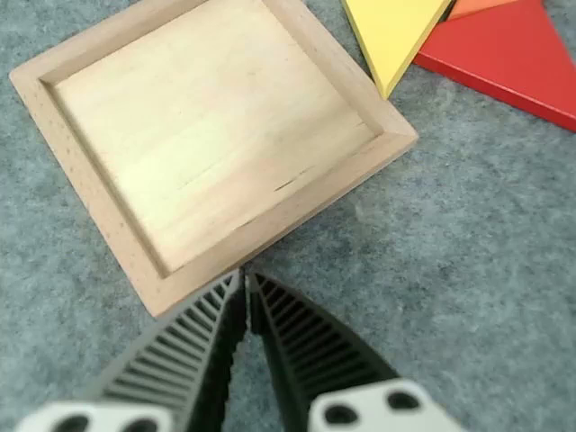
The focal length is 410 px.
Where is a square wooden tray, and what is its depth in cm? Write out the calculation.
Location: (207, 123)
Edges: (80, 195), (333, 39)
Size in the image = √((333 − 80)² + (195 − 39)²) = 297 px
Real size ≈ 11.9 cm
Distance = focal length × real size ÷ size in the image = 410 × 11.9 ÷ 297 = 16.4 cm
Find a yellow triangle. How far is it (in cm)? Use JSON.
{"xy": [392, 29], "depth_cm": 16.6}
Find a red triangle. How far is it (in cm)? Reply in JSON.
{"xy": [505, 51], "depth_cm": 17.0}
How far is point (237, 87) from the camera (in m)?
0.174
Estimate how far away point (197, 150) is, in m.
0.166
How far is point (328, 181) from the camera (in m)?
0.156
